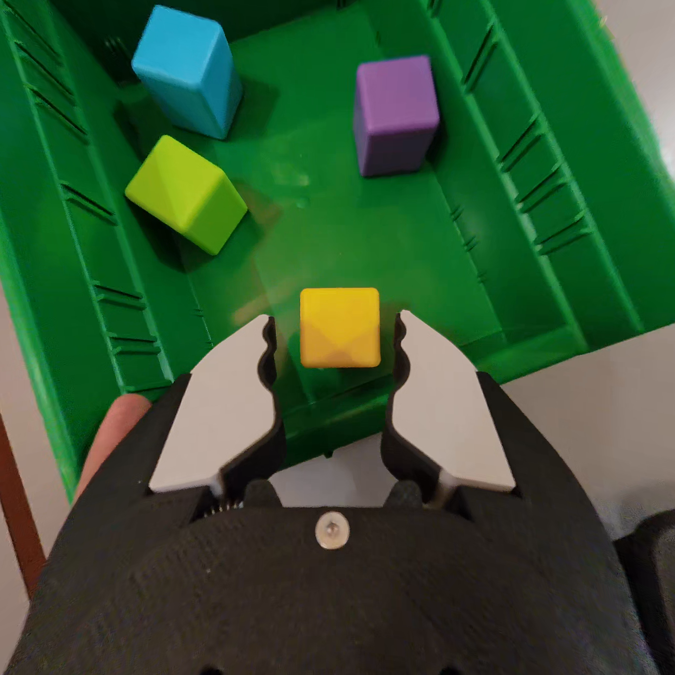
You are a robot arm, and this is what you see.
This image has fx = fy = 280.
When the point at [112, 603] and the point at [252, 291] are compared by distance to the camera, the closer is the point at [112, 603].
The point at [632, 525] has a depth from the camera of 17.8 cm.
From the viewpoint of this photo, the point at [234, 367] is 9.3 cm away.
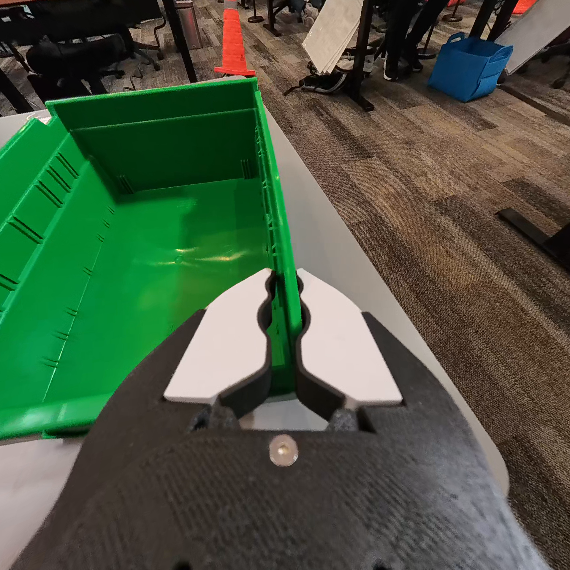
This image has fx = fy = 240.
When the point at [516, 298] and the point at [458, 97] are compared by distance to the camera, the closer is the point at [516, 298].
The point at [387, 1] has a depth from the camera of 169.5 cm.
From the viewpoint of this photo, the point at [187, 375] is 7.0 cm away.
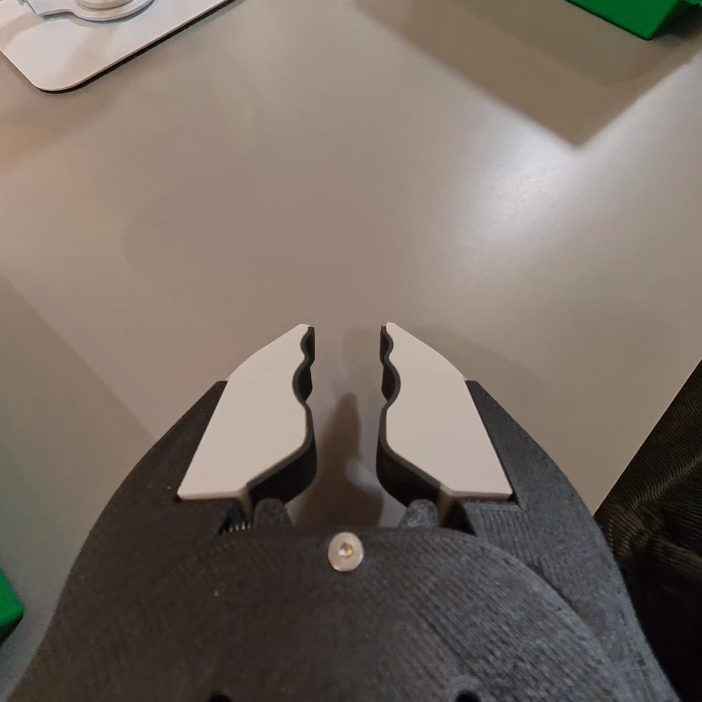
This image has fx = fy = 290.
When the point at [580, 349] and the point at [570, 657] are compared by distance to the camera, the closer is the point at [570, 657].
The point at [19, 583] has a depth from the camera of 13.9 cm.
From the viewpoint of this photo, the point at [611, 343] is 16.4 cm away.
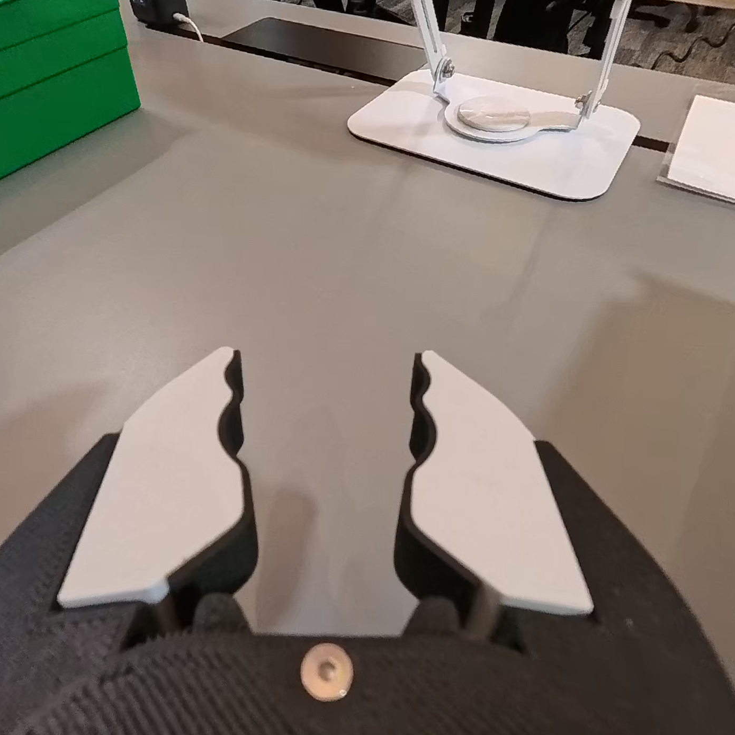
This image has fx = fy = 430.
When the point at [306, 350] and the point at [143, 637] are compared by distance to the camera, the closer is the point at [143, 637].
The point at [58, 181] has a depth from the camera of 32.7 cm.
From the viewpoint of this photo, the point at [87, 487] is 7.4 cm away.
